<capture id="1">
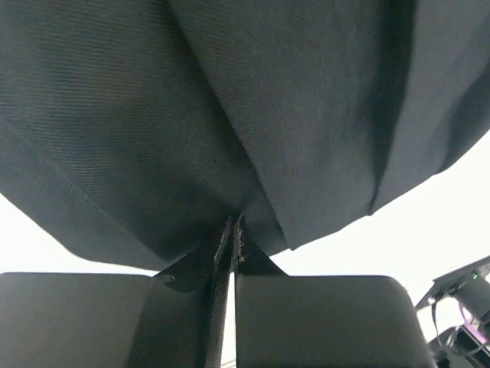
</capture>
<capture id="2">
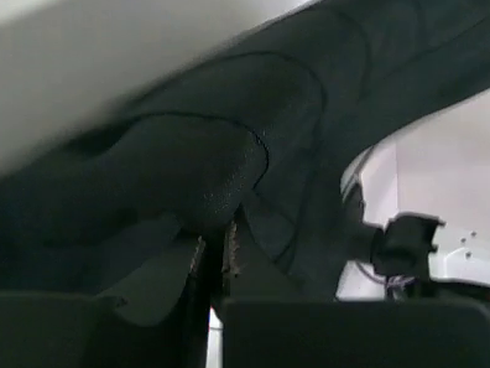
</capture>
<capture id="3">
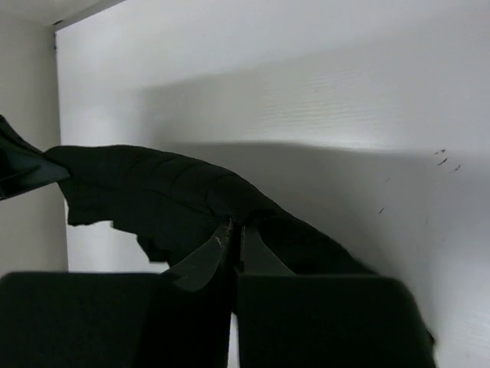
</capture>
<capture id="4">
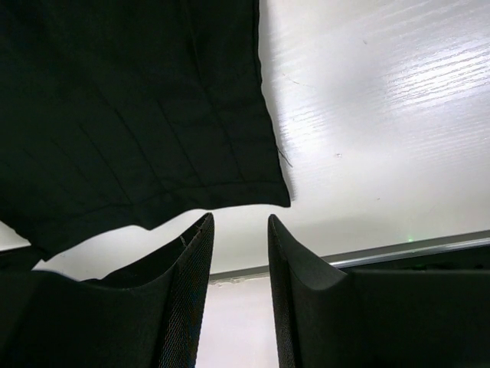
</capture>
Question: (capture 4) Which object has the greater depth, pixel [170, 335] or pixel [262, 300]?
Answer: Pixel [262, 300] is the more distant one.

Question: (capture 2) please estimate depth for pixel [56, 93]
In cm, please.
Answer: Maybe 29.8 cm.

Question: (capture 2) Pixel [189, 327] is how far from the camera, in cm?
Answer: Pixel [189, 327] sits about 8.1 cm away.

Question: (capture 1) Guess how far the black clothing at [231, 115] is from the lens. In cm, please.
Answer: Somewhere near 10.4 cm.

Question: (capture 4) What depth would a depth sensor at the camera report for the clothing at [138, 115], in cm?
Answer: The depth is 25.4 cm.

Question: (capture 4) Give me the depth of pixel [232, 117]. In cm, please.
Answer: Depth: 24.2 cm.

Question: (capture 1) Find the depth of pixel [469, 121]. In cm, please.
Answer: Depth: 15.8 cm.

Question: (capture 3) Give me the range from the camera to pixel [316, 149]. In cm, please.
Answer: 39.0 cm, roughly.

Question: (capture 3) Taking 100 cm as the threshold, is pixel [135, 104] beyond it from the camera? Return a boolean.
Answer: false

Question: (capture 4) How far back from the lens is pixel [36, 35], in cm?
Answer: I'd say 22.3 cm.

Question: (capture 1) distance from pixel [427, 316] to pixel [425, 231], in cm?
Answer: Around 37.2 cm, point to point.

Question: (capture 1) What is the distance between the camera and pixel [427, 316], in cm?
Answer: Pixel [427, 316] sits about 60.5 cm away.

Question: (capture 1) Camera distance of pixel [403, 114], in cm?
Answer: That's 13.2 cm.

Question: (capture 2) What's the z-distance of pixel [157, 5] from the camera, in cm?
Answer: Looks like 35.8 cm.

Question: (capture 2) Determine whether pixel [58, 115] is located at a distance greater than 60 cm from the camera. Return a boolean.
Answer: false

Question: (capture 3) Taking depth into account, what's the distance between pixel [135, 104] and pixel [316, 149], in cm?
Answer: It comes to 38.3 cm.

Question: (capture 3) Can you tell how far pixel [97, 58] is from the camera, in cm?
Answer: It's about 64.9 cm away.

